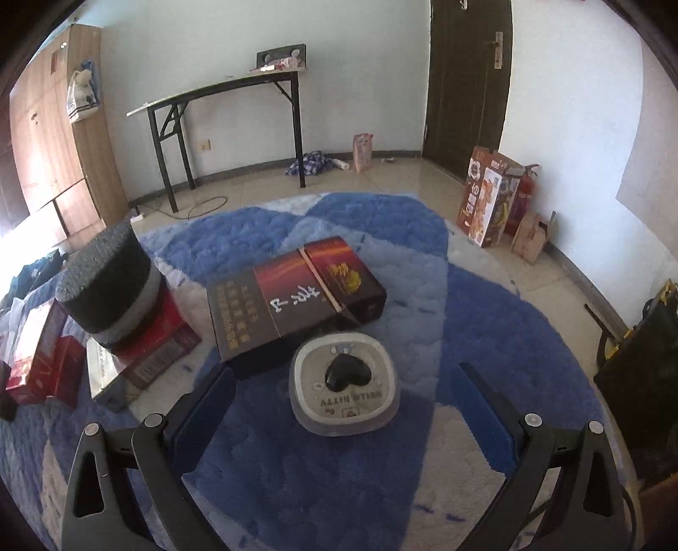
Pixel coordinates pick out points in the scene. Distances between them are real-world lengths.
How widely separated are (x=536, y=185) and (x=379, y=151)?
1131 mm

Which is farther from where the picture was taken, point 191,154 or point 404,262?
point 191,154

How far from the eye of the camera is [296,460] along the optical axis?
0.398ft

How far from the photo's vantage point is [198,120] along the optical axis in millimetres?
1224

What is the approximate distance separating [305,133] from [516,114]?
127.2 centimetres

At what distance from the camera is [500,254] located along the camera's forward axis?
0.94 metres

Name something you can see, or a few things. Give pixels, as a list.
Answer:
- red box (151, 344)

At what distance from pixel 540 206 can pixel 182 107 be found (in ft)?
6.62

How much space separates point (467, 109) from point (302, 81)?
39.84 inches

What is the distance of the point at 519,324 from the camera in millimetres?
167

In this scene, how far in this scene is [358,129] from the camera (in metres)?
1.55

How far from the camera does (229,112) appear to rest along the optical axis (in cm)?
126.2

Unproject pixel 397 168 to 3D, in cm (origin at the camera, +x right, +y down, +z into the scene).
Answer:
(37.0, -77.7, 154.5)

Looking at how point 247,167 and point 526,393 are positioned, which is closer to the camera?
point 526,393

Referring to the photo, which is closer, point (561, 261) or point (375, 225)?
point (375, 225)

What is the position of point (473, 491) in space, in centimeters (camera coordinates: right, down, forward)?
(7.4, 11.3, 9.8)

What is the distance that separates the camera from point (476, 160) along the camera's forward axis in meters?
0.83

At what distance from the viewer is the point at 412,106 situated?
1480 millimetres
